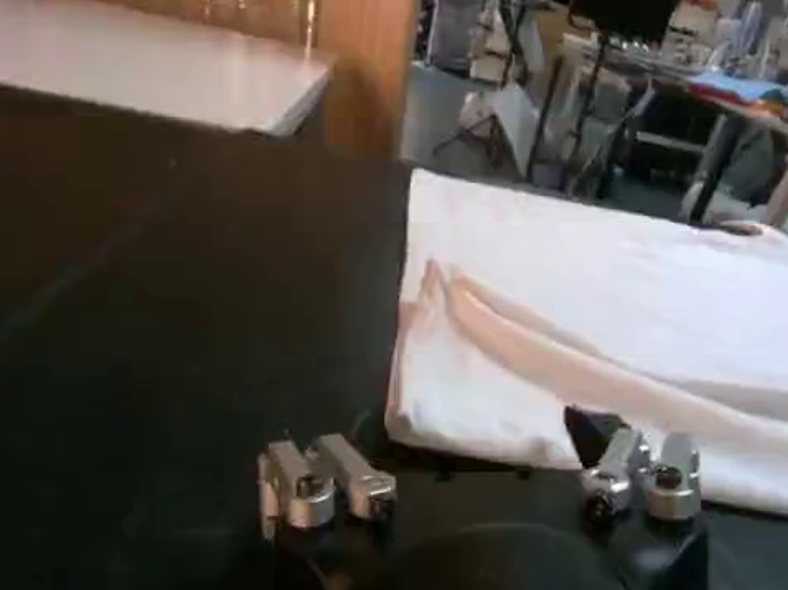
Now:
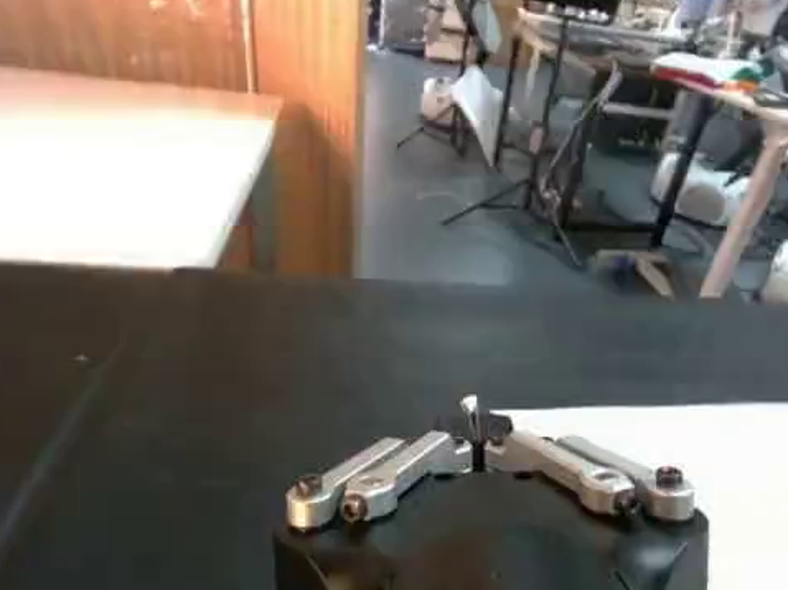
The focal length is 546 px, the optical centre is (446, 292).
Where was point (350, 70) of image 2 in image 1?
[402, 23]
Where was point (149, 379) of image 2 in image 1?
[219, 179]
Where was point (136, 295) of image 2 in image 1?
[209, 136]
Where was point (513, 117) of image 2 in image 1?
[548, 137]
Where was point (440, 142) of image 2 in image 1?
[476, 152]
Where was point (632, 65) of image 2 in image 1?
[666, 84]
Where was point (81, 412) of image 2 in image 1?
[166, 187]
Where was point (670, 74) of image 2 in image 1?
[701, 93]
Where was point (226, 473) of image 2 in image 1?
[278, 234]
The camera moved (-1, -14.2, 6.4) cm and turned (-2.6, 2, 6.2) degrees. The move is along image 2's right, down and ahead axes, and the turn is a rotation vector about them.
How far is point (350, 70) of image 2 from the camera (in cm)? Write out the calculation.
In image 1: (402, 23)
Lens distortion: small
With the camera's turn undone = (402, 23) rotated by (2.6, -2, -6.2) degrees = (350, -2)
Parallax in y = -2 - 70 = -72 px
Pixels from centre = -2 - 292 = -294 px
Depth = (focal length * move down - pixels from centre * move ahead) / parallax = (546 * (-14.2) - (-294) * 6.4) / (-72) = (-7753.2 - (-1881.6)) / (-72) = -5871.6 / (-72) = 81.6 cm
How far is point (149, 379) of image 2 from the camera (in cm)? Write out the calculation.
In image 1: (219, 179)
Lens distortion: small
With the camera's turn undone = (219, 179) rotated by (2.6, -2, -6.2) degrees = (181, 178)
Parallax in y = 178 - 379 = -201 px
Pixels from centre = 178 - 292 = -114 px
Depth = (focal length * move down - pixels from centre * move ahead) / parallax = (546 * (-14.2) - (-114) * 6.4) / (-201) = (-7753.2 - (-729.6)) / (-201) = -7023.6 / (-201) = 34.9 cm
